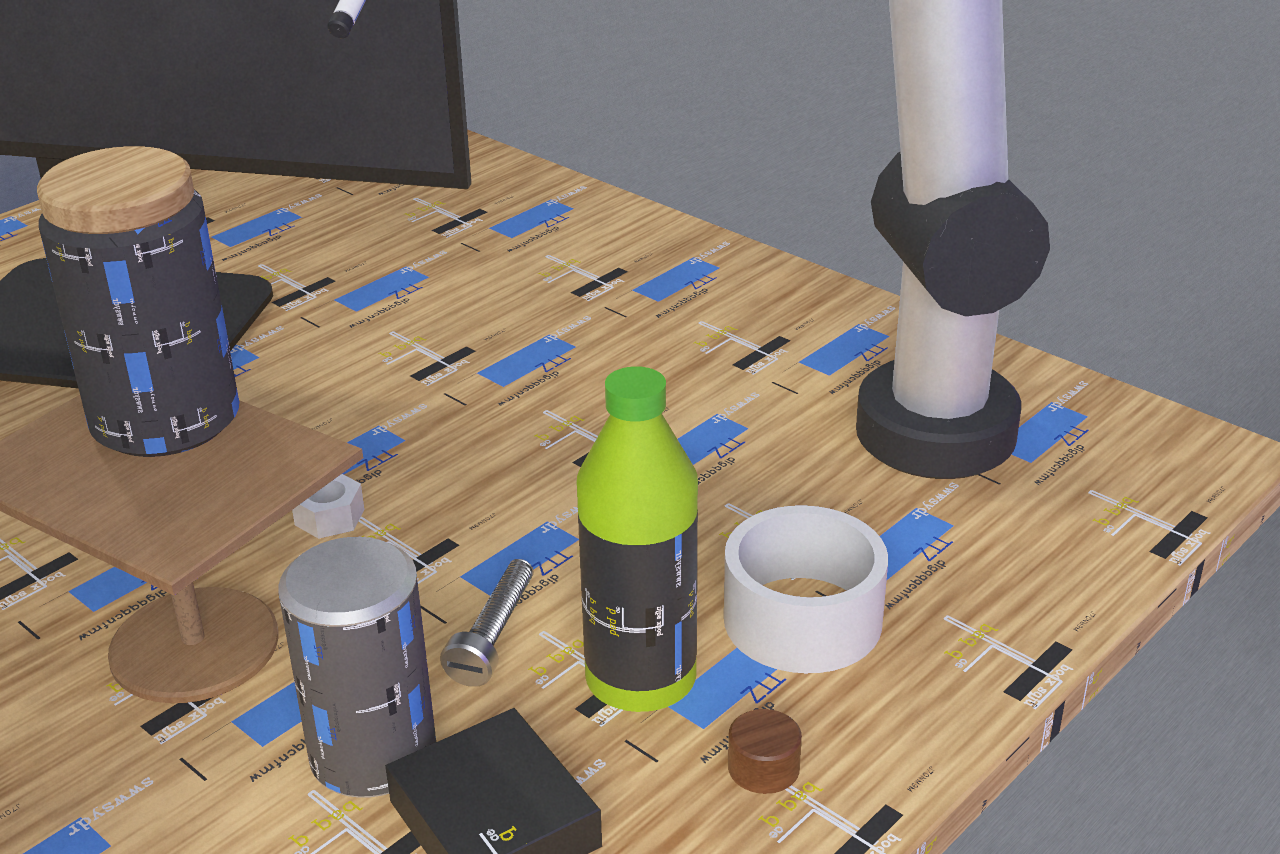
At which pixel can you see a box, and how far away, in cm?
[493, 794], 77.3 cm

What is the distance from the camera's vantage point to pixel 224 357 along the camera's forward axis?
0.837 metres

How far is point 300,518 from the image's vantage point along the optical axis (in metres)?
0.993

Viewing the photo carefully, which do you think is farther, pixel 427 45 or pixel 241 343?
pixel 241 343

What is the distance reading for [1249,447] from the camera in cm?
105.8

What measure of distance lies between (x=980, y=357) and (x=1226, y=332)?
1909 mm

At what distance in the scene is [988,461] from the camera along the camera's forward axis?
1.029 metres

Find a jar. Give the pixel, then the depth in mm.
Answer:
[138,299], 780 mm

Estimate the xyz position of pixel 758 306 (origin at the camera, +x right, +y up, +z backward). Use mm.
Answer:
(91, 93, -1226)

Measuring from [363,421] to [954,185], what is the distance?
1.417 ft

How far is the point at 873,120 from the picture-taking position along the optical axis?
353.2cm

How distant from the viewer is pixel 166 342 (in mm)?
798

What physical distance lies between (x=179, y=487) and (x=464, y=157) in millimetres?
350

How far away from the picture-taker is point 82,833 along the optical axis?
792 mm

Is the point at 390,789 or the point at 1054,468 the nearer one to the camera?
the point at 390,789

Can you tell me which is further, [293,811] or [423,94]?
[423,94]

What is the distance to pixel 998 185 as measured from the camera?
0.940m

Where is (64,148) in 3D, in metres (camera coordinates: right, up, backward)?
(-0.406, 0.197, -1.126)

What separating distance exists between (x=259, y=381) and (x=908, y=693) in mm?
534
